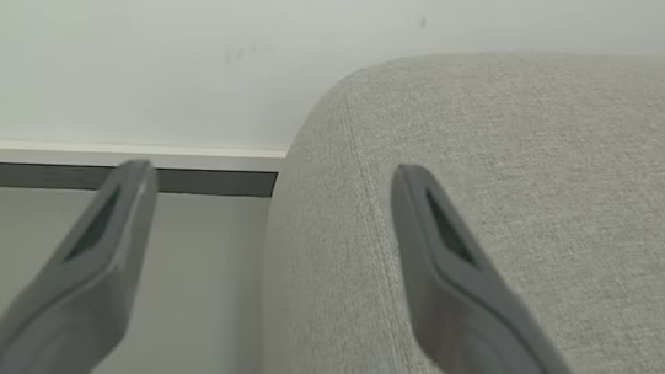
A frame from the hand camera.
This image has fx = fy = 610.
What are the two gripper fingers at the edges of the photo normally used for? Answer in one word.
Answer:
Grasping
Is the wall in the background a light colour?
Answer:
Yes, it's white.
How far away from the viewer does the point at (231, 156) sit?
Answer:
73.4 centimetres.
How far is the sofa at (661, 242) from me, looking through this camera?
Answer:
26.3 centimetres.
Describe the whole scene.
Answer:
A gripper with two grey fingers points at a rounded, padded piece covered in light grey-beige woven fabric. Behind it is a white wall with a few faint marks, and to the left are a pale ledge, a dark strip and a plain grey surface.
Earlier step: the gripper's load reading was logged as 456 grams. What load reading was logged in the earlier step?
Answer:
The logged load reading was 456 grams.
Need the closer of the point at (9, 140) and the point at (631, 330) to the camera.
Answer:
The point at (631, 330).
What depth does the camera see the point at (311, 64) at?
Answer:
67.3 centimetres.
